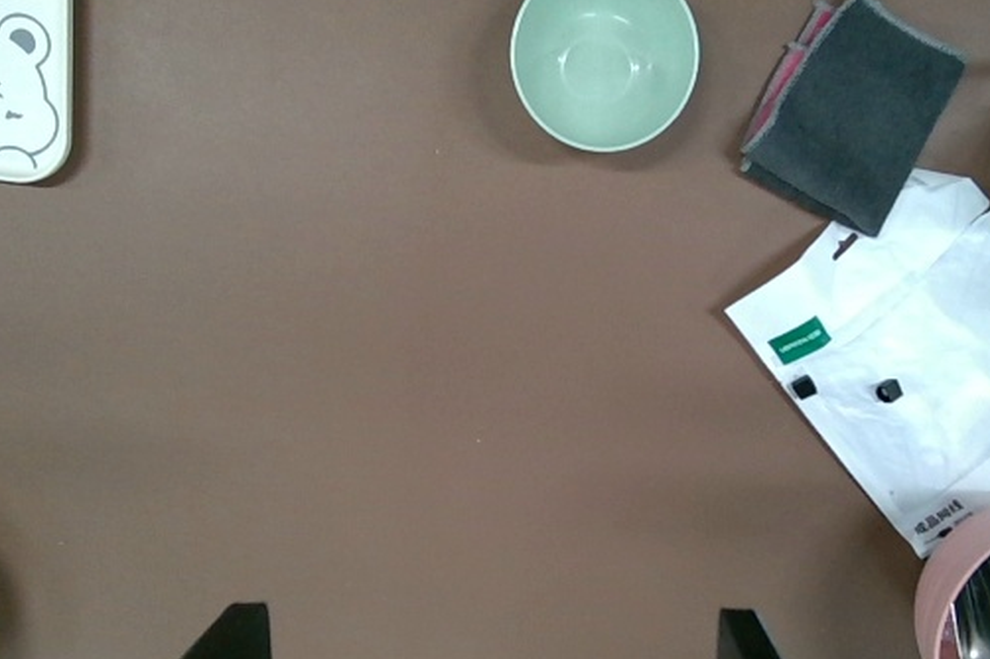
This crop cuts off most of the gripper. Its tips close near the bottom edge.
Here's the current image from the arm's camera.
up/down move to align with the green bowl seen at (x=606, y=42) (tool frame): up 22.7 centimeters
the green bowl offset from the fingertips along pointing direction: 38.5 centimeters
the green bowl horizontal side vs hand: right
